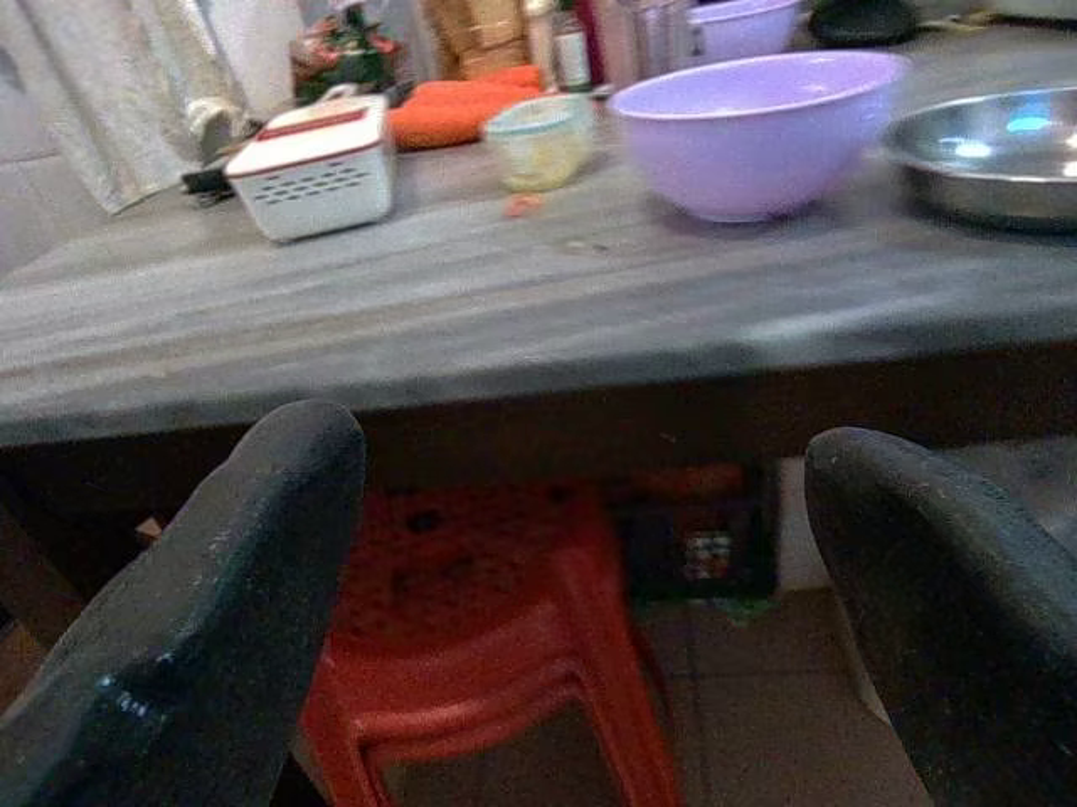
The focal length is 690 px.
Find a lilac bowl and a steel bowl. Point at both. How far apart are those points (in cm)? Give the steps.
Lilac bowl: at (746, 138), depth ~ 31.0 cm
Steel bowl: at (988, 158), depth ~ 35.8 cm
Offset across the image ~ 14.2 cm
Depth offset = 35.8 - 31.0 = 4.8 cm
Distance = sqrt(offset across the image**2 + depth offset**2) = sqrt(14.2**2 + 4.8**2) = 15.0 cm
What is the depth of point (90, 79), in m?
0.838
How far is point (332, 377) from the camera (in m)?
0.303
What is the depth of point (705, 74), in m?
0.413
